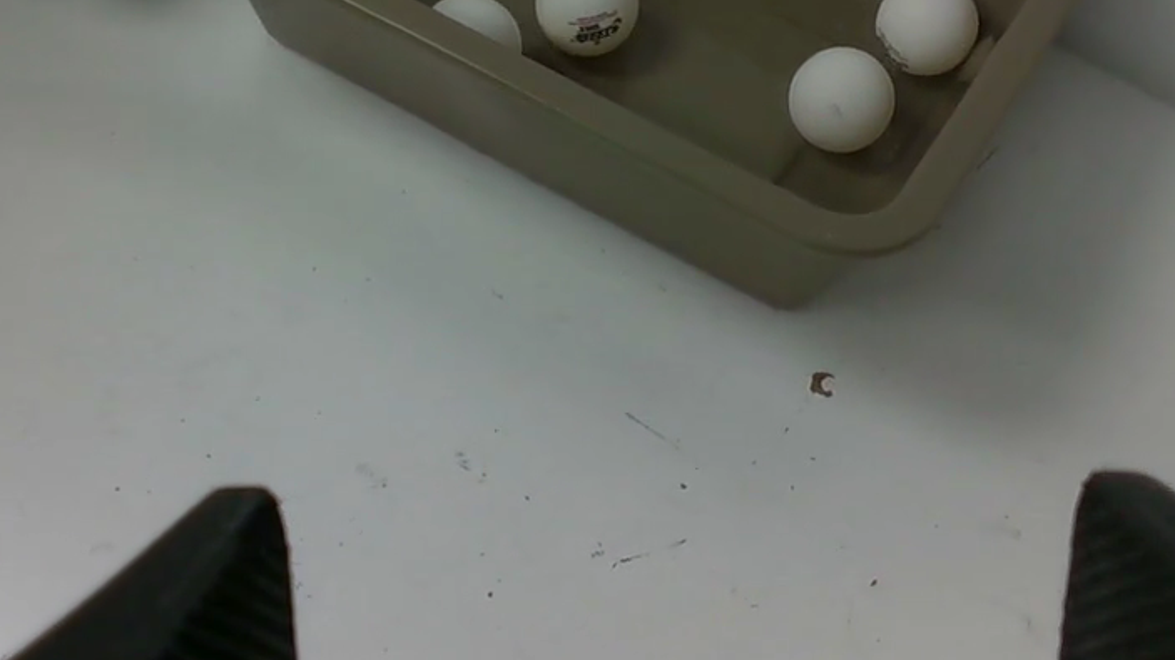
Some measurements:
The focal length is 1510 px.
**For my lab report, what is the width of the table tennis ball at [843, 82]? Roughly is fine.**
approx. 38 millimeters

**If I'm looking through this camera, how far away is the table tennis ball at [843, 82]? Roughly is fine.**
approx. 558 millimeters

